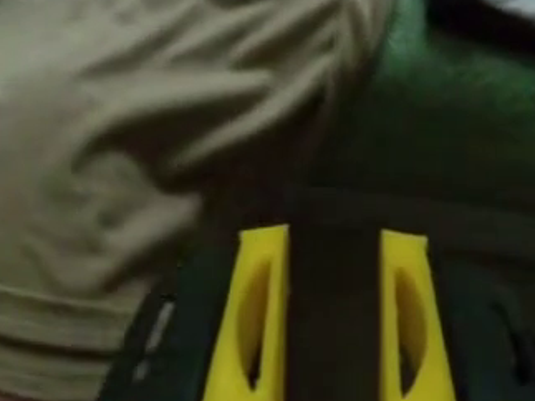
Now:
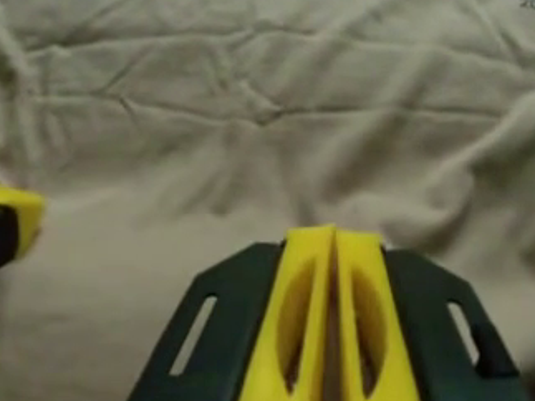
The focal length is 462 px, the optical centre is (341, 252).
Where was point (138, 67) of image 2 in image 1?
out of view
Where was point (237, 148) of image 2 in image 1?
[79, 11]
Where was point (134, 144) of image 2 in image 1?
[26, 17]
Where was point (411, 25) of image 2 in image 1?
out of view
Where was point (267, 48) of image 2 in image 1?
out of view
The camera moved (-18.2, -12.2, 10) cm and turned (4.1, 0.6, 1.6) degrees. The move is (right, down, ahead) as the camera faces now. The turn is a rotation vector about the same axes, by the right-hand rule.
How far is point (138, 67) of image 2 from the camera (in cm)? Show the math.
Same point in image 1: out of view, so can't triangulate
Estimated depth ≈ 26.9 cm
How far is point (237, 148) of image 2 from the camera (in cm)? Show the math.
Same point in image 1: (79, 11)
Lens distortion: too large to triangulate
Estimated depth ≈ 25.0 cm
